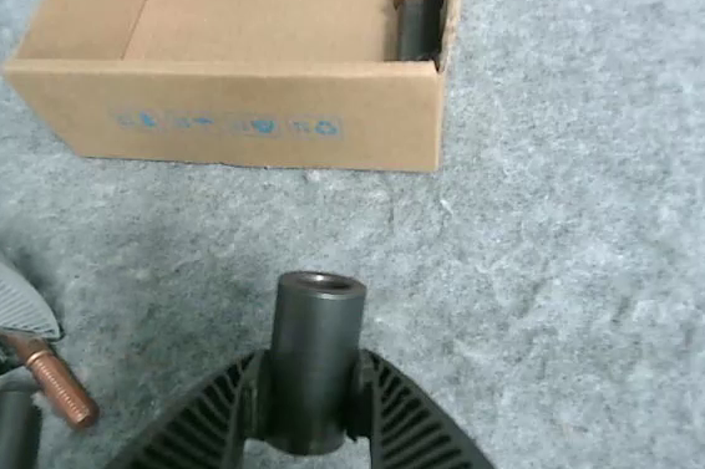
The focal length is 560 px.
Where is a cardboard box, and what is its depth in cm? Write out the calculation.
Position in the image: (238, 125)
Edge pixels: (4, 66), (445, 66)
Span in pixels = 445 - 4 = 441 px
Physical span ≈ 14.9 cm
Depth = focal length · physical span / span in pixels = 560 · 14.9 / 441 = 18.9 cm
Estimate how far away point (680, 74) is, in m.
0.21
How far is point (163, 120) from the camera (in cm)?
20.3
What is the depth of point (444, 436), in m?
0.10
